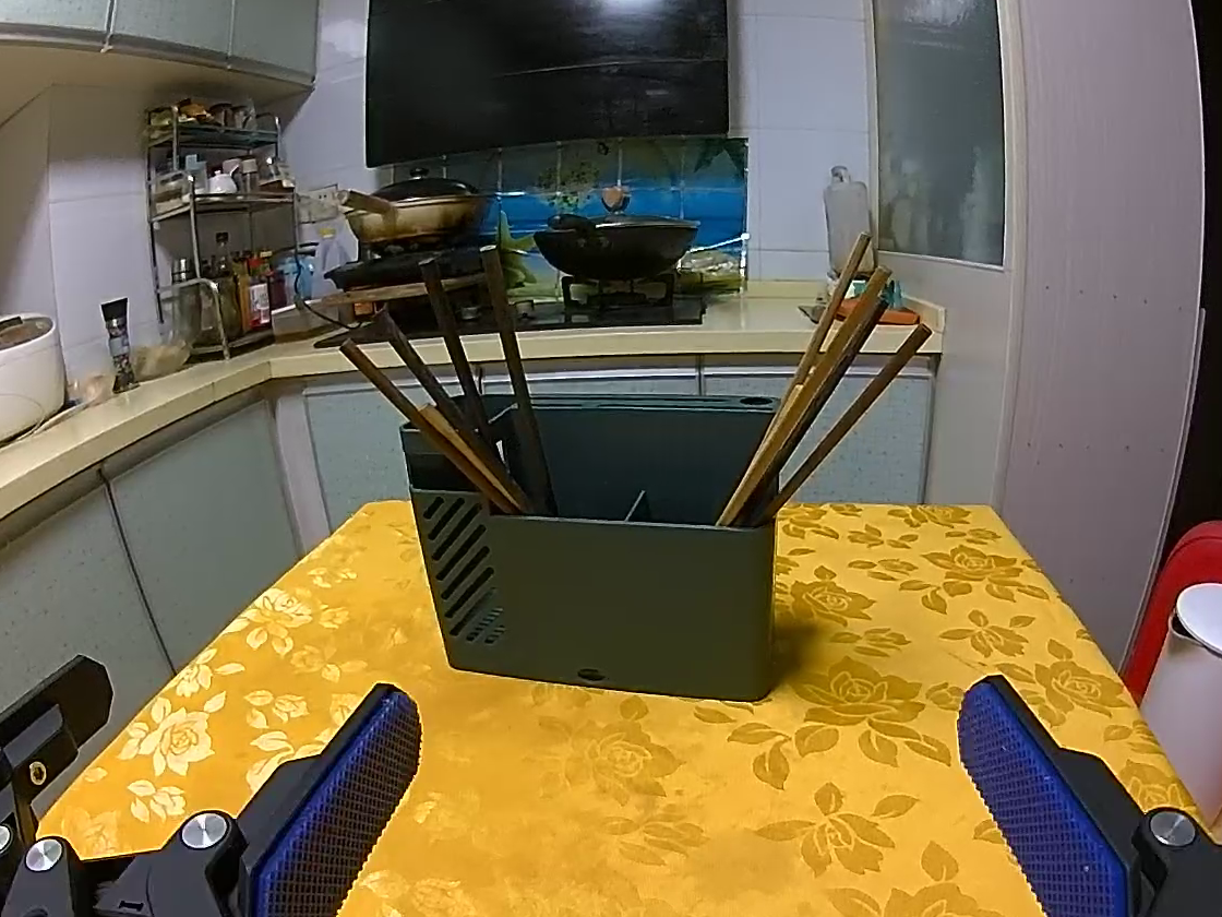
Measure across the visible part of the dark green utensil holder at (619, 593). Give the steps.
Actual size ≈ 17.3 cm
Edge pixels: (588, 397), (588, 686)
Size in the image = 686 - 397 = 289 px
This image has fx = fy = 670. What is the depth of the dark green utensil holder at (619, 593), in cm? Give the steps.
Depth = focal length · actual size / size in the image = 670 · 17.3 / 289 = 40.1 cm
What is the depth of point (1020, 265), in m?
0.709
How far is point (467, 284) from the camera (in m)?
1.221
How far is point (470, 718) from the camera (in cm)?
36.8
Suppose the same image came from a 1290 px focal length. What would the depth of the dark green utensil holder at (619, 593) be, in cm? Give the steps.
Depth = focal length · actual size / size in the image = 1290 · 17.3 / 289 = 77.2 cm
